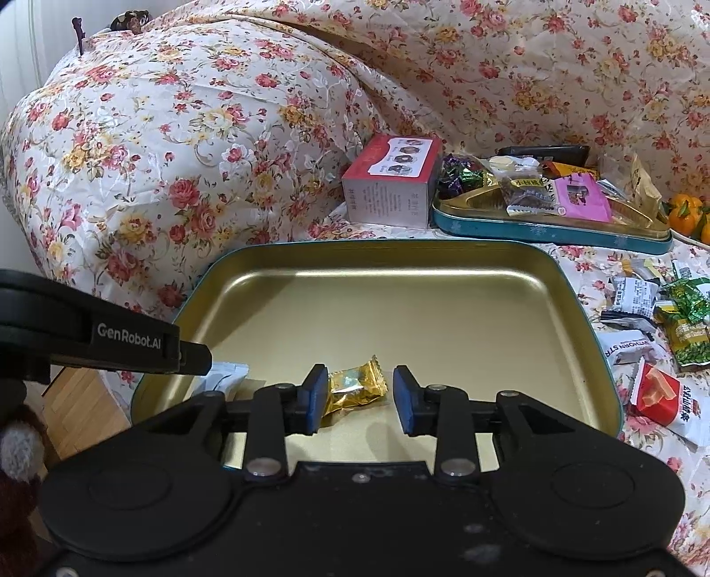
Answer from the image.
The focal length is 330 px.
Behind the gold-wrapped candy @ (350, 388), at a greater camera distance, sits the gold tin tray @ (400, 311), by 2.8 inches.
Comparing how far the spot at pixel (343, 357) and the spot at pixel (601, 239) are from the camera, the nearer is the spot at pixel (343, 357).
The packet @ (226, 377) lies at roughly 8.2 inches from the camera.
